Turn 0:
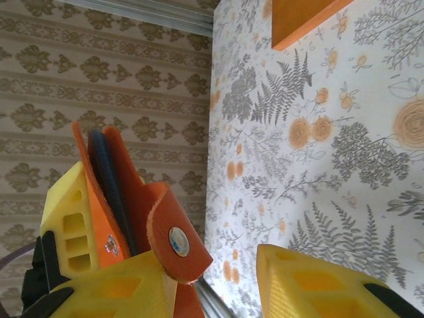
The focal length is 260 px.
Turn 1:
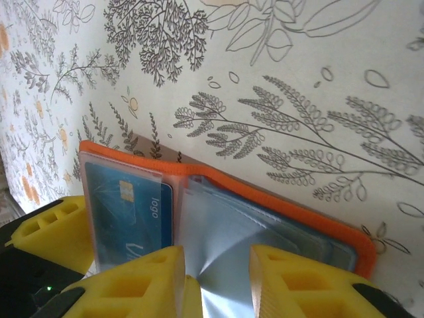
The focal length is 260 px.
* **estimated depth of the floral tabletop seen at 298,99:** 8.4 cm
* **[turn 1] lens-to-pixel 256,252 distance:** 8.2 cm
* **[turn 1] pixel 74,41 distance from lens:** 17.7 cm
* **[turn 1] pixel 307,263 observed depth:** 7.4 cm
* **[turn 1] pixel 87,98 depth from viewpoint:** 18.5 cm
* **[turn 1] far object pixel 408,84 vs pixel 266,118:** pixel 266,118
